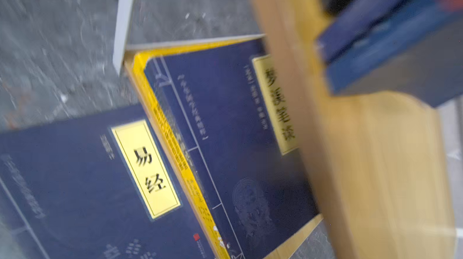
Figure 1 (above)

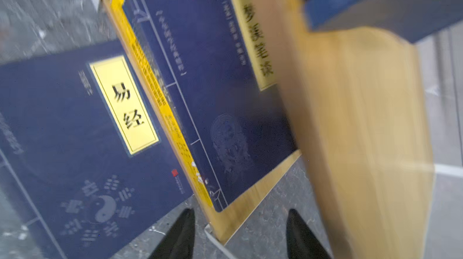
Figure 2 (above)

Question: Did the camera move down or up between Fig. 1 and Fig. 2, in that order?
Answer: down

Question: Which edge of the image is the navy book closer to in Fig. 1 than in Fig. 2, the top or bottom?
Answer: bottom

